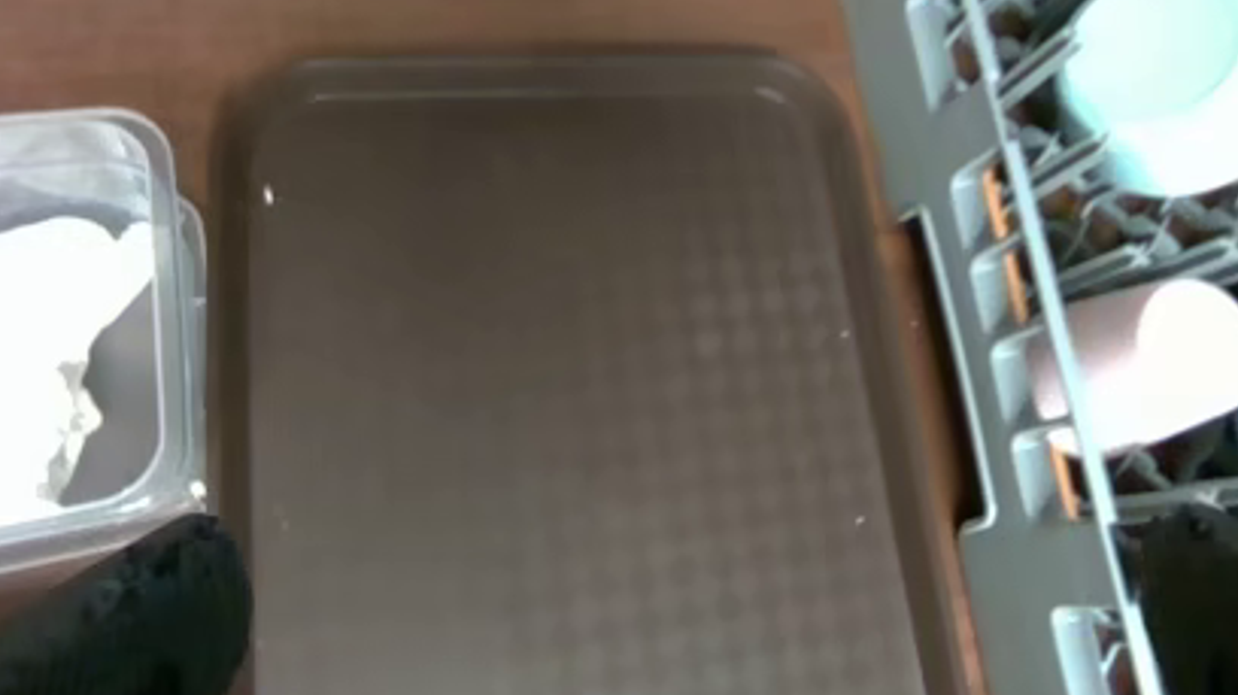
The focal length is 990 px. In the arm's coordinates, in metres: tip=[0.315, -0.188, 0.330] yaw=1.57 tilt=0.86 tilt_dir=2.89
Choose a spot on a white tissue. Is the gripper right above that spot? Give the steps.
White tissue: pixel (28, 286)
Where the gripper would land: (445, 580)
Offset right in the picture ≈ -0.162 m
Offset up in the picture ≈ 0.098 m
Picture right, in the arm's axes = (cos(yaw), sin(yaw)) = (cos(1.57), sin(1.57)) = (0.001, 1.000)
Picture up, in the arm's axes = (-sin(yaw), cos(yaw)) = (-1.000, 0.001)
Move = offset right × picture right + offset up × picture up = -0.162 × (0.001, 1.000) + 0.098 × (-1.000, 0.001) = (-0.098, -0.162) m
Target = tip + move = (0.315, -0.188) + (-0.098, -0.162) = (0.217, -0.350) m
Distance to move = √((-0.098)² + (-0.162)²) = 0.189 m
Lined up (within 0.02 m)? 0.189 ≥ 0.02, so no
